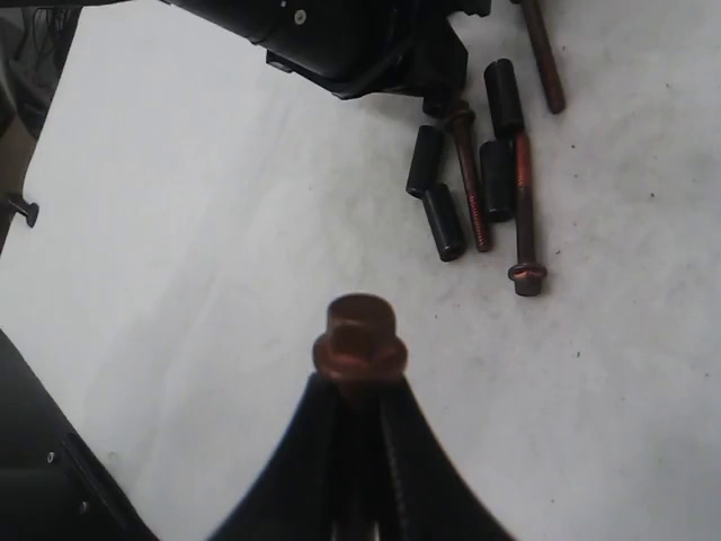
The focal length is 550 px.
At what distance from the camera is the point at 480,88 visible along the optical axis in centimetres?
32.7

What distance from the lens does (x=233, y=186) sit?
1.415 feet

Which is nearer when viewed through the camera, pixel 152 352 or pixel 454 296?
pixel 454 296

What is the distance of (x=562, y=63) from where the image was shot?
296 millimetres

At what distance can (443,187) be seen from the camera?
317 mm

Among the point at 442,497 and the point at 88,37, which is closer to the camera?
the point at 442,497

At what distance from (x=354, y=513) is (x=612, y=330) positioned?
0.177m

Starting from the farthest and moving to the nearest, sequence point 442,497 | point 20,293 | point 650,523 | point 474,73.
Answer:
point 20,293
point 474,73
point 650,523
point 442,497

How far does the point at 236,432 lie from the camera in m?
0.374

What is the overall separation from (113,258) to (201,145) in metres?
0.133

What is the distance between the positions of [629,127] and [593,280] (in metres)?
0.075

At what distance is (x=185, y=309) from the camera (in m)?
0.431

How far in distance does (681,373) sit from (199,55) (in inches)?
17.56

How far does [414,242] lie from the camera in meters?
0.326

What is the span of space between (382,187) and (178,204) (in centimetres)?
19.9

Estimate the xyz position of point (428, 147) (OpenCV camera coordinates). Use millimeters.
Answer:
(36, -58, 326)

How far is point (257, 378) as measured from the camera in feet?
1.224

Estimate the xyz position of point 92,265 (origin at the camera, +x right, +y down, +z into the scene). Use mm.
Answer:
(-251, 16, 525)

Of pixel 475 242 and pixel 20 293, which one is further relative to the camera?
pixel 20 293

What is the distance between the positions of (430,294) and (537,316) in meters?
0.059

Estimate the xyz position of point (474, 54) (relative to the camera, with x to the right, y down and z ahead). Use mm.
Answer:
(64, -113, 333)

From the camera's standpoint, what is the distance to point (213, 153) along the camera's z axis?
46.0cm

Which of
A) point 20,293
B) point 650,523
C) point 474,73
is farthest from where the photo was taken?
point 20,293
